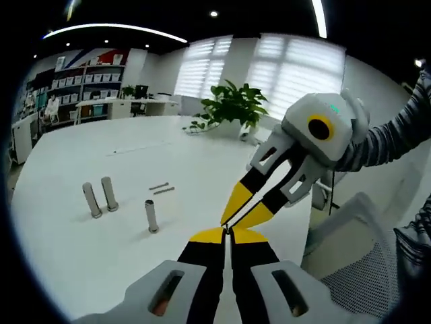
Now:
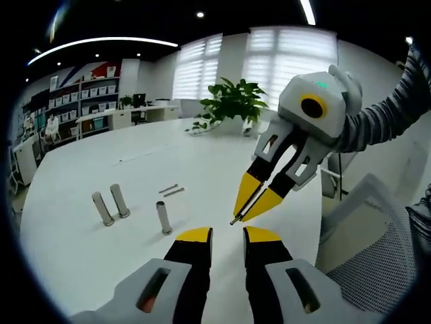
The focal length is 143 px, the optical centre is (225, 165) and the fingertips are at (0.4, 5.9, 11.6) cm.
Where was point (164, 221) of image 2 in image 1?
[151, 219]
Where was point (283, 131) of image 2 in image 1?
[282, 145]
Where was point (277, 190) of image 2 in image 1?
[269, 205]
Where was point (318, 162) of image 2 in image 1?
[312, 181]
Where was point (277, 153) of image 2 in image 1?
[272, 166]
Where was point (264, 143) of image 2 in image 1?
[261, 154]
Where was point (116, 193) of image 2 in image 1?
[107, 186]
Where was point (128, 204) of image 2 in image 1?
[118, 198]
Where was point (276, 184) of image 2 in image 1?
[269, 199]
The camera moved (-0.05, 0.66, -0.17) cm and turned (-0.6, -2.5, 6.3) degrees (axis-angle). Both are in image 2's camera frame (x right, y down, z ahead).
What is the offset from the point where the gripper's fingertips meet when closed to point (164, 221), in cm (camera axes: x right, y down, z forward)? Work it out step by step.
Match in image 1: (151, 219)
Lens distortion: too large to triangulate
Depth by eye ≈ 19.0 cm
Right of the camera ≈ -9.2 cm
Down from the camera ≈ 8.4 cm
Offset = (right, down, depth) − fingertips = (-9.2, 8.4, 19.0) − (0.4, 5.9, 11.6) = (-9.6, 2.5, 7.4) cm
Between the fingers? no
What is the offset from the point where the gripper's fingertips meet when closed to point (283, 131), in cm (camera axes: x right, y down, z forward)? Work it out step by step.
Match in image 1: (282, 145)
Lens distortion: small
With the camera's turn undone = (282, 145) rotated by (0.6, 2.5, -6.3) degrees = (287, 136)
Disparity in y = 136 − 131 = 5 px, too small to triangulate
Depth by eye ≈ 15.1 cm
Right of the camera ≈ 6.6 cm
Down from the camera ≈ -3.8 cm
Offset = (right, down, depth) − fingertips = (6.6, -3.8, 15.1) − (0.4, 5.9, 11.6) = (6.2, -9.7, 3.5) cm
Between the fingers? no
